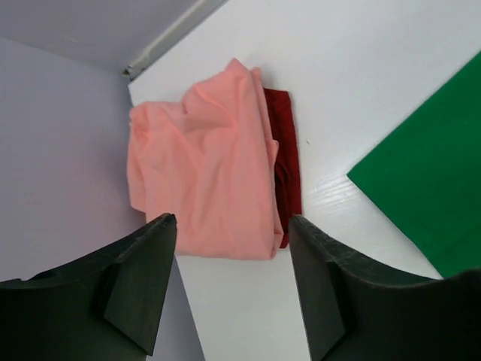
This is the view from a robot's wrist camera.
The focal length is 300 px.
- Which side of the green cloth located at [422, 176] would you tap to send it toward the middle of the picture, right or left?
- Right
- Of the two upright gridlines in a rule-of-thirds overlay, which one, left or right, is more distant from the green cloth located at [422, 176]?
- Left
